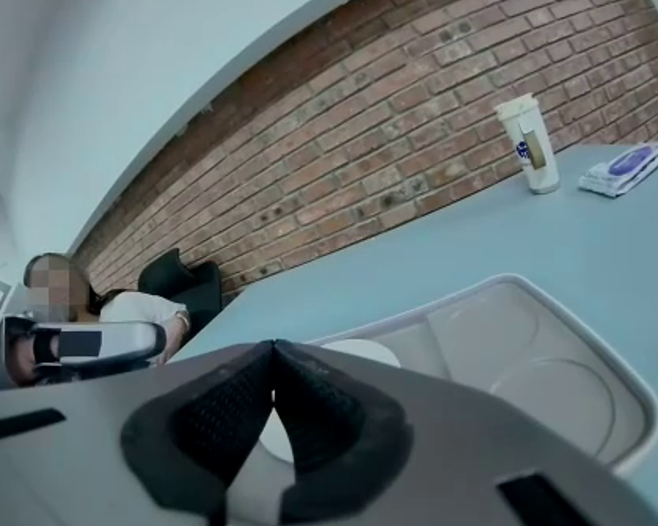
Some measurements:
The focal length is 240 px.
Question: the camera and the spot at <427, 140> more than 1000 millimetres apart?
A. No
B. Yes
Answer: A

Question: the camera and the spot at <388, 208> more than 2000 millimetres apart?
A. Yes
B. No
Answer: B

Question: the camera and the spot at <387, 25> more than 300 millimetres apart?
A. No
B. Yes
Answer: B

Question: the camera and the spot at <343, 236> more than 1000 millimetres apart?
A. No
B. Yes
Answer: A

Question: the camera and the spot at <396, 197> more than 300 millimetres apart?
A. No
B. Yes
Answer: B

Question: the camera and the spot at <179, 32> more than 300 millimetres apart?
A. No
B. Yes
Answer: B

